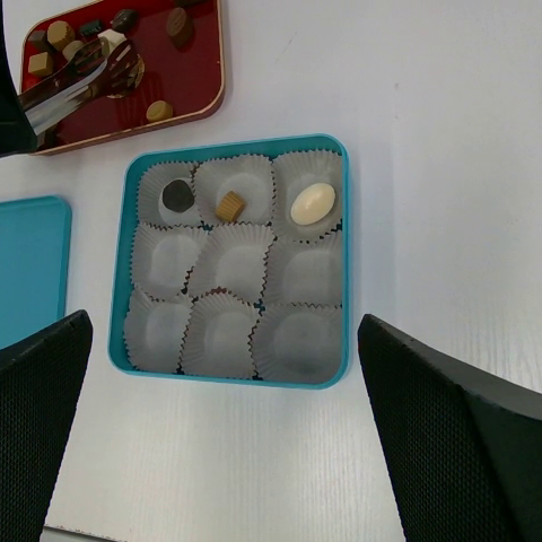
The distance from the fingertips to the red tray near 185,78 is thirty-six centimetres.
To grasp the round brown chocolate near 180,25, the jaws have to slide left.
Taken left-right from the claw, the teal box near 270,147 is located three centimetres to the right.
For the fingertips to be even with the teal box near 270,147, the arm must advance twenty-two centimetres.
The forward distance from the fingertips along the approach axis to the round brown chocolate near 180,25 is thirty-eight centimetres.
